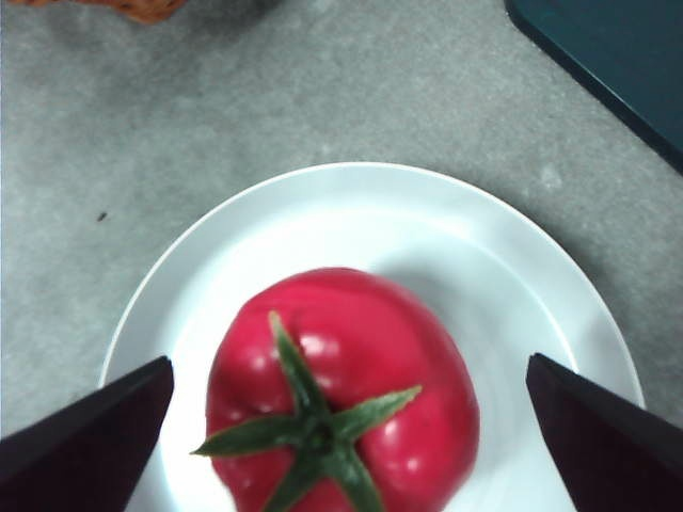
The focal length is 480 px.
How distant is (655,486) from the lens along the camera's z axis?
0.255 feet

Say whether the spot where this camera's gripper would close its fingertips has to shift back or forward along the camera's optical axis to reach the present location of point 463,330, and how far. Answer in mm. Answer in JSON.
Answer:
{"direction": "forward", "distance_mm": 52}

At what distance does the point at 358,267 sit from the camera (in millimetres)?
185

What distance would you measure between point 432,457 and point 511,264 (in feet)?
0.273

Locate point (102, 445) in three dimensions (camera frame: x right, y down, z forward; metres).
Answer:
(-0.048, 0.037, 0.094)

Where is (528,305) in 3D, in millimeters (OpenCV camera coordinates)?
(63, 18, 170)

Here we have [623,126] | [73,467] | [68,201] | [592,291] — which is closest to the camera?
[73,467]

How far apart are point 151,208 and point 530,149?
0.160 m

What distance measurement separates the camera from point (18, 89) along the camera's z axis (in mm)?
238

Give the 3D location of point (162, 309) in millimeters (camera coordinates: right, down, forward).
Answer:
(-73, 22, 189)

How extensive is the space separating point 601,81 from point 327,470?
164 millimetres

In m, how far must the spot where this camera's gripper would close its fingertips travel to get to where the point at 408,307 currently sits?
0.022

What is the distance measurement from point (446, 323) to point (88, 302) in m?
0.152

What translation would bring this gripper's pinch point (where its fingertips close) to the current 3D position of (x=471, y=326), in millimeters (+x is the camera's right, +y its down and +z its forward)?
(43, -3, 51)

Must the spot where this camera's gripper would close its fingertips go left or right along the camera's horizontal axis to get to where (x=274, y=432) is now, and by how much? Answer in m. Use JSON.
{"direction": "left", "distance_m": 0.019}

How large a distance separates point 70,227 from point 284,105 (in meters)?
0.111

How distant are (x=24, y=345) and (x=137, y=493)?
0.285ft

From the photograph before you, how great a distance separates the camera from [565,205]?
0.179 meters

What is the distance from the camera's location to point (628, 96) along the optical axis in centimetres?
17.5

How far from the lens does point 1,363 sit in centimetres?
21.1

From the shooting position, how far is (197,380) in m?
0.189

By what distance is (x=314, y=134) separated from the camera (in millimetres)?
203

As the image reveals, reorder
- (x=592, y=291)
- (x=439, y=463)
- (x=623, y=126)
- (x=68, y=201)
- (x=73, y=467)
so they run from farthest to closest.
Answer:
(x=68, y=201) → (x=623, y=126) → (x=592, y=291) → (x=439, y=463) → (x=73, y=467)

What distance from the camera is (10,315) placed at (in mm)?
215

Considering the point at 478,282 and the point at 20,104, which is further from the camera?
the point at 20,104

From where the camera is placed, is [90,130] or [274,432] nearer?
[274,432]

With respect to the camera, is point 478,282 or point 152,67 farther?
point 152,67
